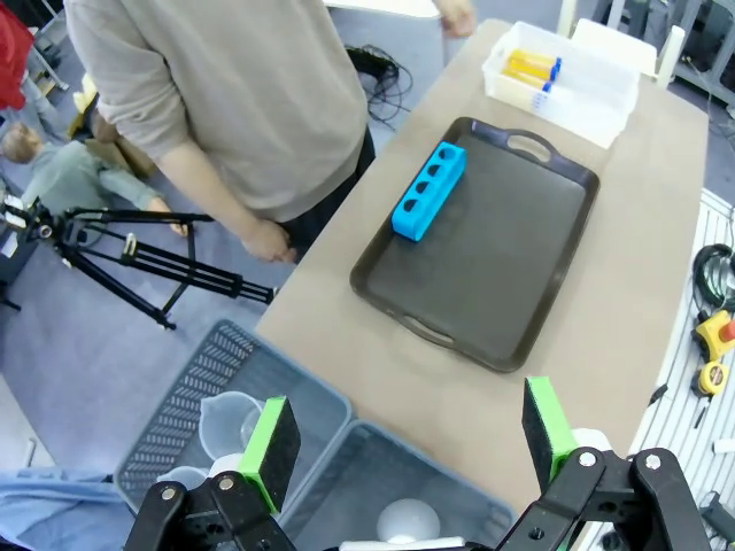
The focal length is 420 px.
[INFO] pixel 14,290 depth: 1.987 m
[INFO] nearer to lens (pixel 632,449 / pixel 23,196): pixel 632,449
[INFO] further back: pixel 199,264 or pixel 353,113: pixel 199,264
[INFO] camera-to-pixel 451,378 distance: 0.581 m
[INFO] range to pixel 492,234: 0.648 m
